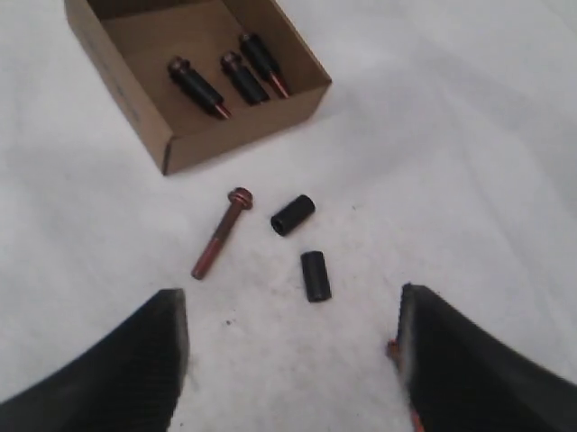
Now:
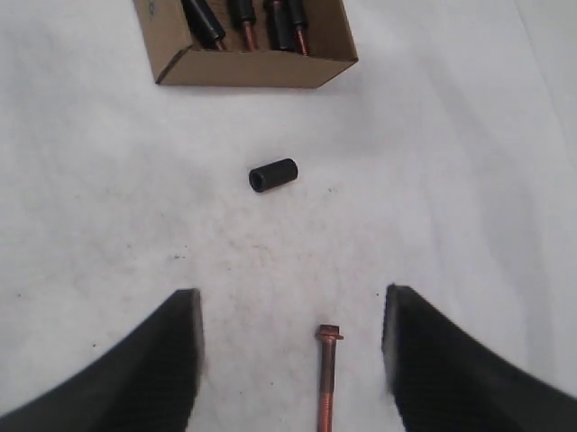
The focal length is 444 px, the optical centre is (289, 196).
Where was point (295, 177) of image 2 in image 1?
[313, 211]
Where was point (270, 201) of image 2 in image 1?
[299, 239]
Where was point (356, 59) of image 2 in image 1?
[329, 81]
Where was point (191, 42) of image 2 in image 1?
[171, 134]
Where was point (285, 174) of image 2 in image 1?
[302, 211]
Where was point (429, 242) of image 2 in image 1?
[476, 220]
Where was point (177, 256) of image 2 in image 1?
[228, 321]
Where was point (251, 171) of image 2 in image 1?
[272, 219]
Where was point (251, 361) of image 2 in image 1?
[328, 395]
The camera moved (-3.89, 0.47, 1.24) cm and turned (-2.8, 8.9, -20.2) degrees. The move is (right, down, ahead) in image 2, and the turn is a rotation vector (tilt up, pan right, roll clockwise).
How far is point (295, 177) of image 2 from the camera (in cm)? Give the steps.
Same point in image 1: (313, 211)
Lens distortion: small
Corrected for the turn = (313, 211) rotated by (2.8, -8.9, 20.2) degrees = (242, 185)
Parallax in x = 242 − 295 = -53 px
Pixels from centre = 242 − 289 = -47 px
Depth = (focal length × move right − pixels from centre × move ahead) / parallax = (444 × (-3.89) − (-47) × 1.24) / (-53) = (-1727.16 − (-58.28)) / (-53) = -1668.88 / (-53) = 31.5 cm
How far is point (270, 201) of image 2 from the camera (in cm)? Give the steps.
Same point in image 1: (299, 239)
Lens distortion: small
Corrected for the turn = (299, 239) rotated by (2.8, -8.9, 20.2) degrees = (219, 207)
Parallax in x = 219 − 270 = -51 px
Pixels from centre = 219 − 289 = -70 px
Depth = (focal length × move right − pixels from centre × move ahead) / parallax = (444 × (-3.89) − (-70) × 1.24) / (-51) = (-1727.16 − (-86.8)) / (-51) = -1640.36 / (-51) = 32.2 cm
